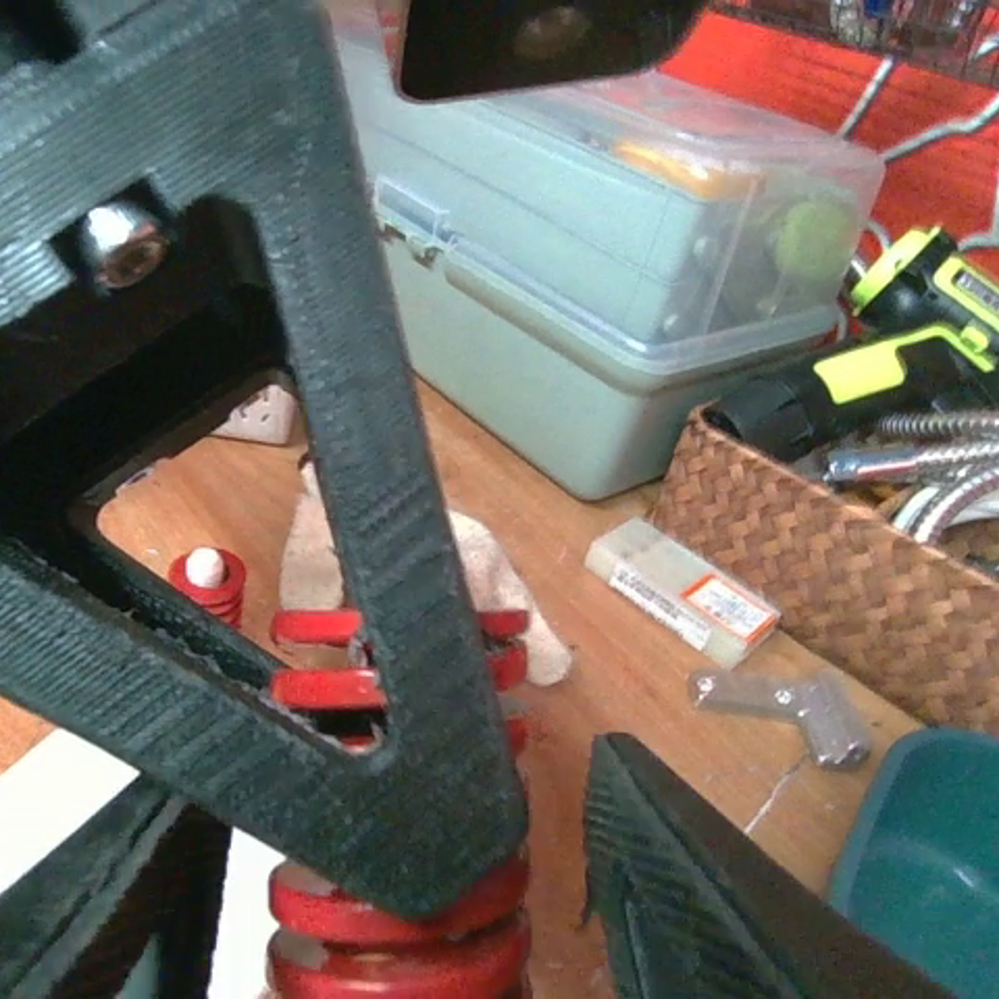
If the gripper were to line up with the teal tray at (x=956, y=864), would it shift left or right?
right
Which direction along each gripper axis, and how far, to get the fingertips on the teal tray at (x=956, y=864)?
22.5 cm right; 21.2 cm down; 15.9 cm forward
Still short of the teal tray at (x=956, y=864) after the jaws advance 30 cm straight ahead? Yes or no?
no
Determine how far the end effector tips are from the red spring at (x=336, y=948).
2.1 cm
